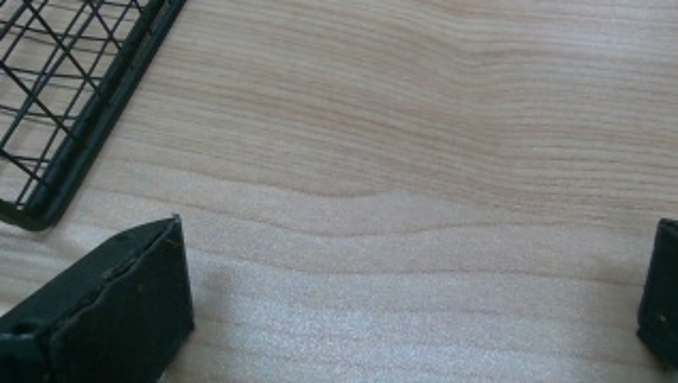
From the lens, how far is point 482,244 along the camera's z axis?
10.1 cm

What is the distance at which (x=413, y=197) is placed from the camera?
108 millimetres

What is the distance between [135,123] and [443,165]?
0.08 metres

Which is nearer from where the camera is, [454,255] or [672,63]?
[454,255]

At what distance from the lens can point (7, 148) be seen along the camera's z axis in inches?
4.77

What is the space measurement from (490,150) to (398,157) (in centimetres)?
2.3

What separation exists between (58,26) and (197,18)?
0.04m

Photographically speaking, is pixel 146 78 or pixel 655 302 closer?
pixel 655 302

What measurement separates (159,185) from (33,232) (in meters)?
0.03

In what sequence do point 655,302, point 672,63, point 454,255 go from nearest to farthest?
point 655,302 → point 454,255 → point 672,63

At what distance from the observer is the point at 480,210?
0.10m

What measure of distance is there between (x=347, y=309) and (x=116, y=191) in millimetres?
62

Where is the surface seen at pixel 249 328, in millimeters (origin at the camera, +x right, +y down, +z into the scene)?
(-18, 28, 96)

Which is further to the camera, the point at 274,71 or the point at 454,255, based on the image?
the point at 274,71

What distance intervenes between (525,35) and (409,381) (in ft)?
0.33

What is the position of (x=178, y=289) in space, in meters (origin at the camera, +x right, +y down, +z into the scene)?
(-0.027, 0.017, 0.081)

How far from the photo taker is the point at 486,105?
119mm

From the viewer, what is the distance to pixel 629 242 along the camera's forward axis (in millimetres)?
99

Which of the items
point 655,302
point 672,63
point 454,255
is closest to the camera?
point 655,302

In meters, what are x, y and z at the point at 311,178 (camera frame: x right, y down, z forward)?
(-0.006, -0.003, 0.112)

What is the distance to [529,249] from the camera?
0.327 ft

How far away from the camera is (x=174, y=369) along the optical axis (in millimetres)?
93

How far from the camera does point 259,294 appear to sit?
100mm
